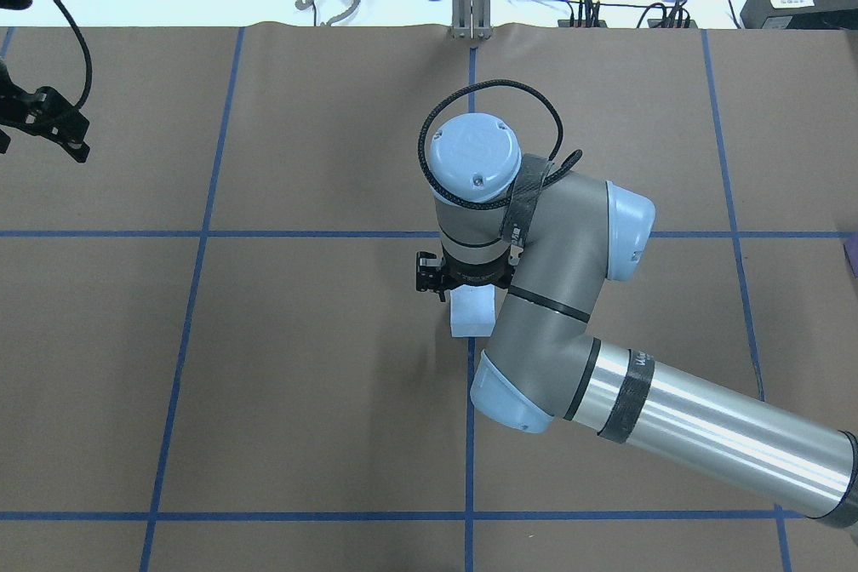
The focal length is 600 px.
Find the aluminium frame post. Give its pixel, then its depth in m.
(471, 19), 0.992 m
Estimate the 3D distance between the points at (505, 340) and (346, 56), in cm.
73.9
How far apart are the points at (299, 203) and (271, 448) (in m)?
0.366
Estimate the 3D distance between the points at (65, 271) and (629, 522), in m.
0.865
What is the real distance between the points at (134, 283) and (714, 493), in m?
0.855
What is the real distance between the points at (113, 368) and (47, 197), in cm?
31.1
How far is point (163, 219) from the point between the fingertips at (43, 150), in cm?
23.6
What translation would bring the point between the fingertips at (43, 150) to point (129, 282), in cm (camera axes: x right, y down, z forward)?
-1.9, 14.0, 19.3
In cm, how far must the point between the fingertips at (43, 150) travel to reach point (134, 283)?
24.1
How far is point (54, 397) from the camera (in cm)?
80.0
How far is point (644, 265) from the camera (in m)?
0.885
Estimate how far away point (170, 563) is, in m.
0.734
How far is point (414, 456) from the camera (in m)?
0.784
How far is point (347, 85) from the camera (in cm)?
99.3
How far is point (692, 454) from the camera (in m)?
0.480
